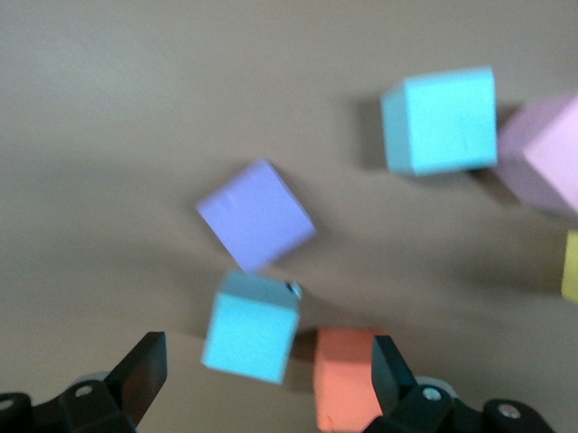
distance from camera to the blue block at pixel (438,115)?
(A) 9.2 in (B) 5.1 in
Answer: A
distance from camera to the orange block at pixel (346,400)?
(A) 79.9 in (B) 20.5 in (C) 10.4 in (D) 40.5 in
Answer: C
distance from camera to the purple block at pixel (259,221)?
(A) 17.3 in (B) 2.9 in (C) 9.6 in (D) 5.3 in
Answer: C
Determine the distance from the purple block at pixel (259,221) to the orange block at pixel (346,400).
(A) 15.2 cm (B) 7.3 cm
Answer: A
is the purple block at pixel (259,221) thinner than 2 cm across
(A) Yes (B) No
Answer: B
